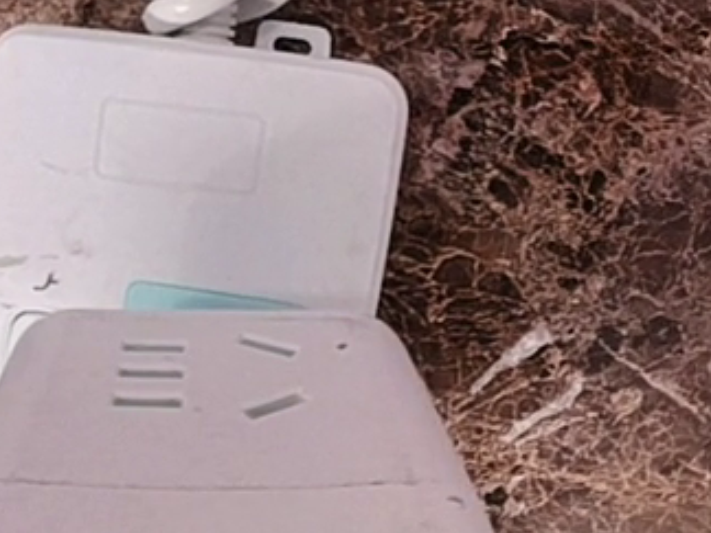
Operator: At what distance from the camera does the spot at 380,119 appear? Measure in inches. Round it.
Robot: I'd estimate 5in.
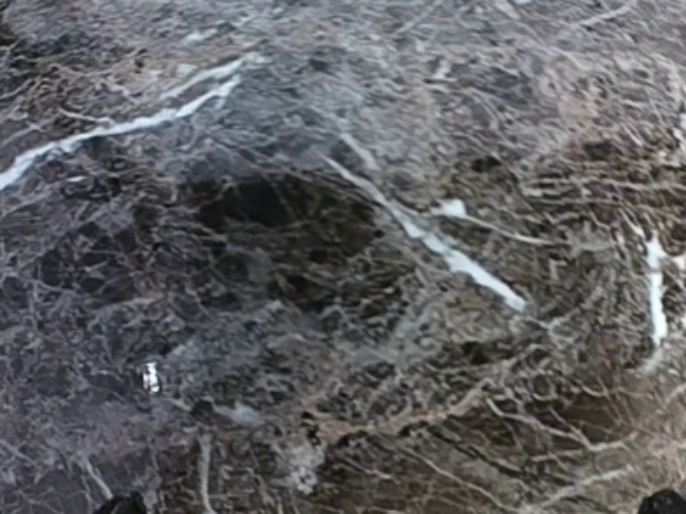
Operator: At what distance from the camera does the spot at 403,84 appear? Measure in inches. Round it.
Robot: I'd estimate 9in.
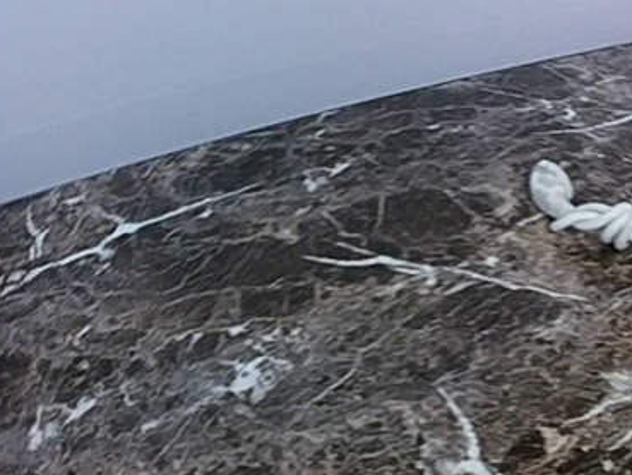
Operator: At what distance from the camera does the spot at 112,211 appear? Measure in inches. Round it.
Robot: I'd estimate 16in.
